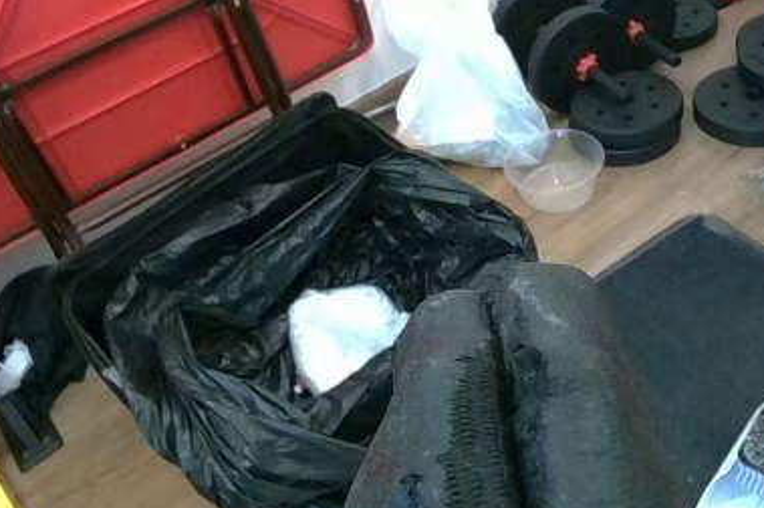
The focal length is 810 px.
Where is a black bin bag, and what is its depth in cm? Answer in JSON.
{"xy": [321, 204], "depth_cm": 101.0}
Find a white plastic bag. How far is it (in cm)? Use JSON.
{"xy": [464, 109], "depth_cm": 132.8}
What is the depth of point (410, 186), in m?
1.00
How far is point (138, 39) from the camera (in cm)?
114.0
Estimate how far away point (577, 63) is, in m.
1.37
